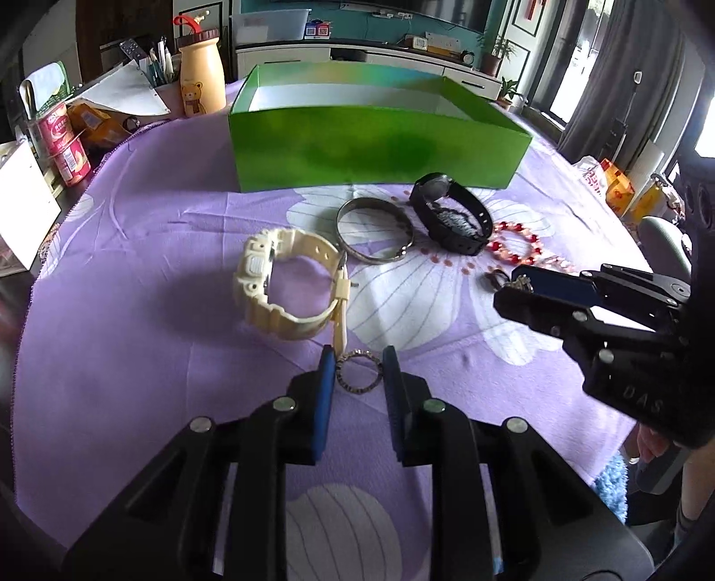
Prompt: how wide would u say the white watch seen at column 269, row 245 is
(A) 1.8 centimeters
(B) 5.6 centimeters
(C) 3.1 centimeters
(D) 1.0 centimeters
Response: (B)

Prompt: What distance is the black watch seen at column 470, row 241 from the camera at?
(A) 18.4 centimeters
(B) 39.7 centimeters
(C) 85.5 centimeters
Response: (A)

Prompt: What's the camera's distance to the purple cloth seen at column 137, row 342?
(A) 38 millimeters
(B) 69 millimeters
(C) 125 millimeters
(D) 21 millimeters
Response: (C)

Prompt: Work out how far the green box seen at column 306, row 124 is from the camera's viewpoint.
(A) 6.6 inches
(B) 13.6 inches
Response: (A)

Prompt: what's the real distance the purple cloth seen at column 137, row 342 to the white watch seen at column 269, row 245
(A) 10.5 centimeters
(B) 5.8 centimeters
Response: (A)

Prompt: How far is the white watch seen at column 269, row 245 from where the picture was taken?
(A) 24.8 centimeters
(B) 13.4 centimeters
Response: (B)

